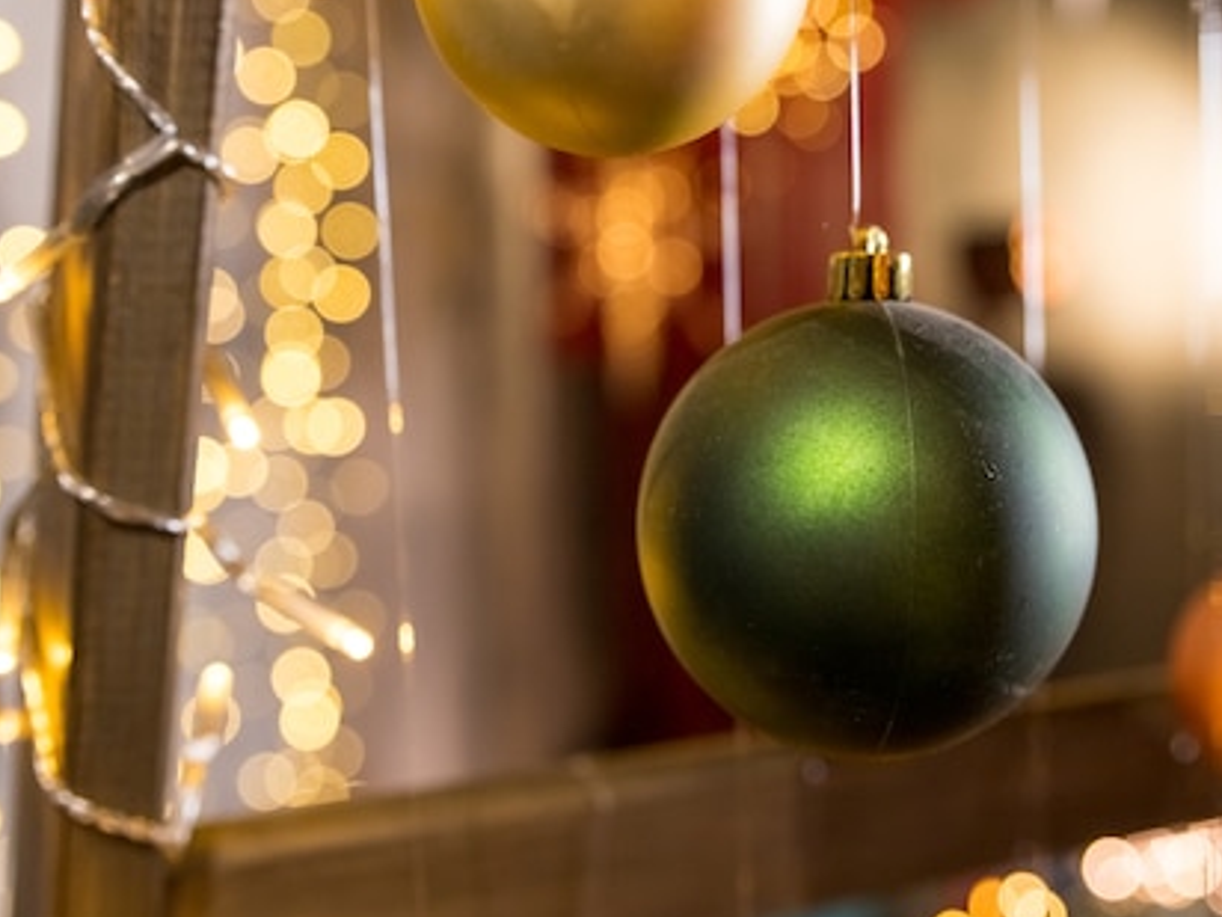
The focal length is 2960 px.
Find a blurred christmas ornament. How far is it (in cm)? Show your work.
Position in the image: (870, 520)
Edges: (858, 235), (882, 752)
Apparent size = √((882 - 858)² + (752 - 235)²) = 518 px
Actual size ≈ 8.9 cm
Depth = focal length · actual size / apparent size = 2960 · 8.9 / 518 = 50.9 cm
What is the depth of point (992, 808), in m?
0.801
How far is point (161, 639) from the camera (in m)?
0.645
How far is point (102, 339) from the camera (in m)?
0.625
